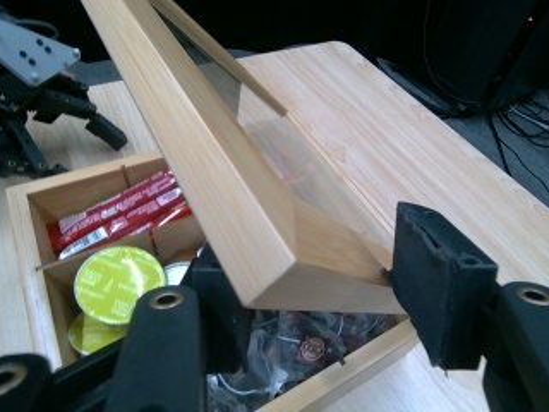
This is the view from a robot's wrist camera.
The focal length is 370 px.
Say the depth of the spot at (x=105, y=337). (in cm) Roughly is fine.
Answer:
about 24 centimeters
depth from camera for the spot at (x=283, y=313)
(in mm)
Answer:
about 257 millimeters
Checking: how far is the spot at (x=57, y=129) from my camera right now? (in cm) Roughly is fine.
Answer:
about 43 centimeters
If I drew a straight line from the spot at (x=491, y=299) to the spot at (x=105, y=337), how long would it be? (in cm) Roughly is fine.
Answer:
about 24 centimeters
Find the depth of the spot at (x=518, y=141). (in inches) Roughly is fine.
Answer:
about 63 inches
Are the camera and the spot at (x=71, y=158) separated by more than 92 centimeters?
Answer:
no
